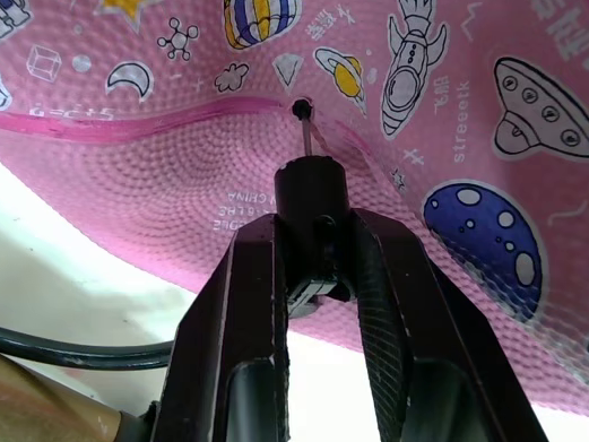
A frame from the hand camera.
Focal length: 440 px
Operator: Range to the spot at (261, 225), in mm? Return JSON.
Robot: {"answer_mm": 89}
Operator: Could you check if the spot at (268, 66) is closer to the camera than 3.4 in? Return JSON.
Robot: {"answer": false}
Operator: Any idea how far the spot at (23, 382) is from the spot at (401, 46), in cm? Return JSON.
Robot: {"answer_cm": 16.4}
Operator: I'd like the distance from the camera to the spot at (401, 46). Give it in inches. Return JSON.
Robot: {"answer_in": 3.5}
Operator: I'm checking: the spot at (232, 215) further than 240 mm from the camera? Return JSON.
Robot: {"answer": false}
